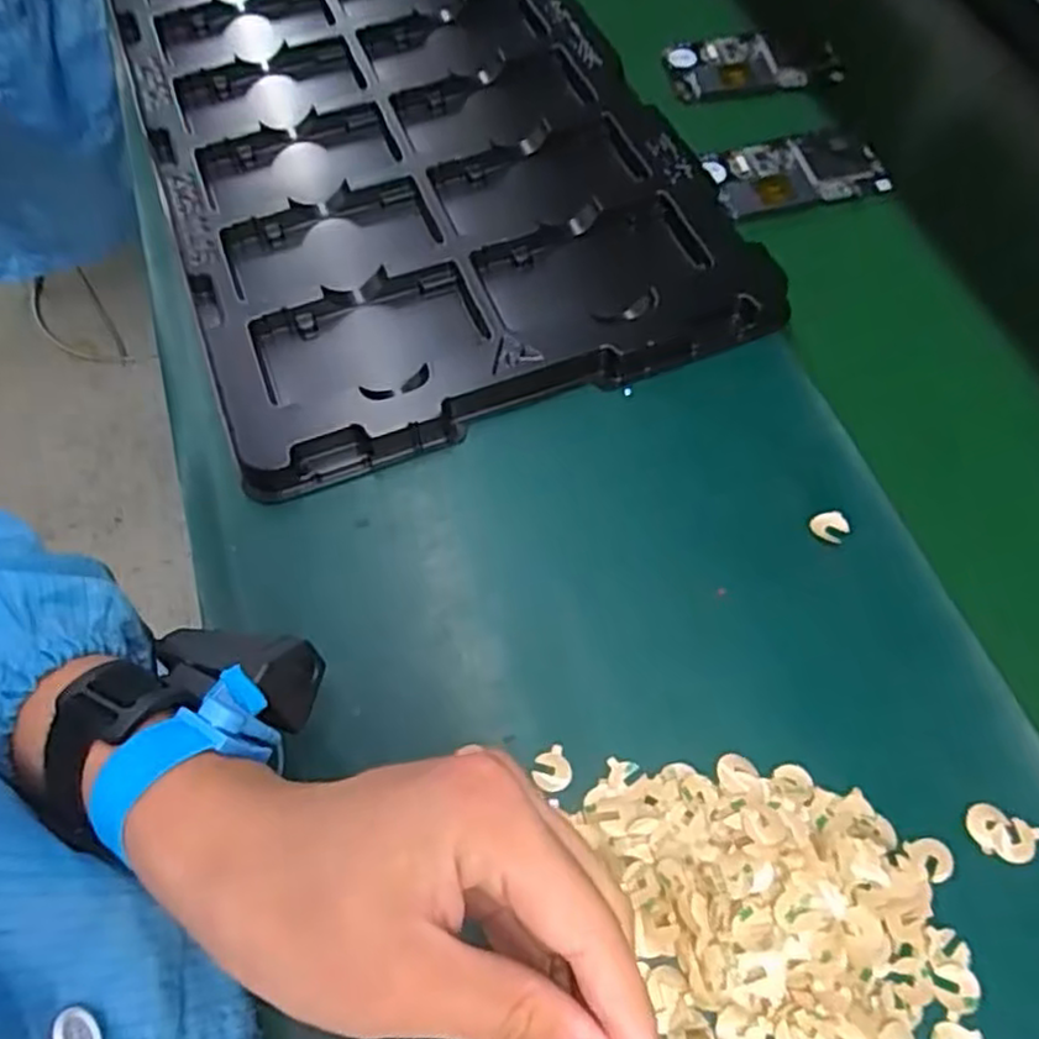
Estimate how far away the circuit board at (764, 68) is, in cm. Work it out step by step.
Edges: (667, 75), (832, 55)
Actual span: about 12.2 cm
Apparent span = sqrt((832 - 667)^2 + (75 - 55)^2) = 166 px
Focal length: about 810 px
Depth = focal length * actual span / apparent span = 810 * 12.2 / 166 = 59.5 cm
